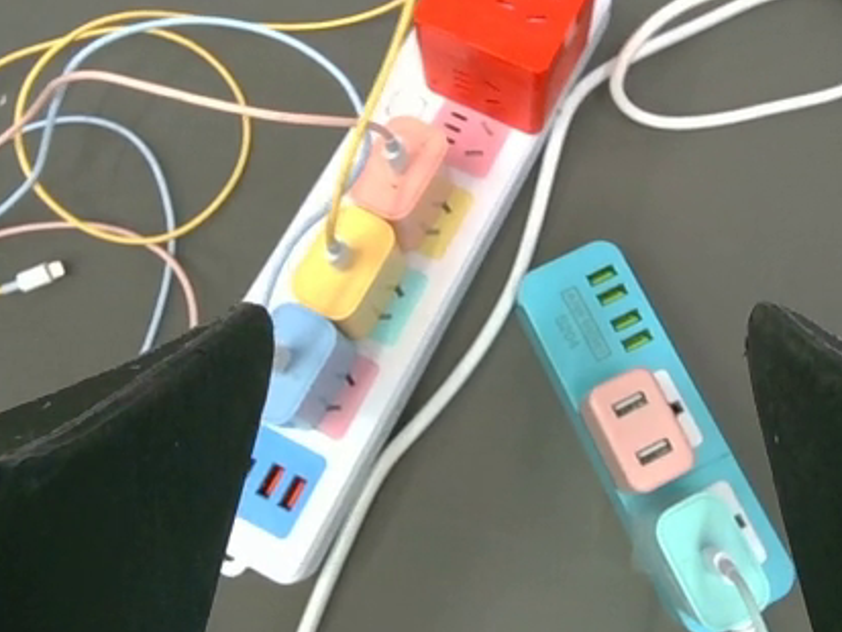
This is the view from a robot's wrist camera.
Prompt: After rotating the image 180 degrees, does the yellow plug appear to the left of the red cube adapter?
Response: No.

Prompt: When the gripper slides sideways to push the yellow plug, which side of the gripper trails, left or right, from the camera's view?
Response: Right.

